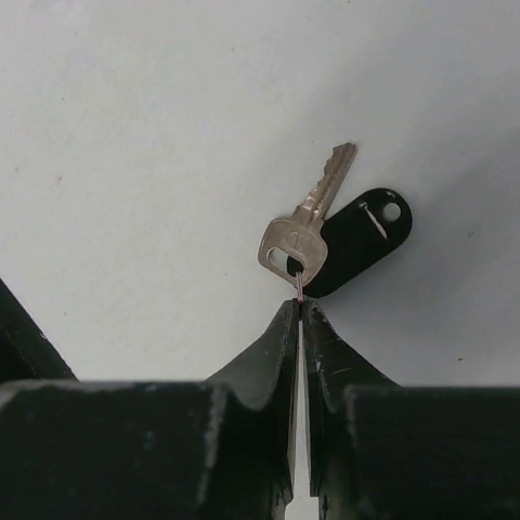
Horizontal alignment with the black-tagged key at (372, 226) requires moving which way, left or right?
Right.
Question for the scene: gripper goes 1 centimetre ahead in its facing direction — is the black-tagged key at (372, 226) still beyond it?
Yep.
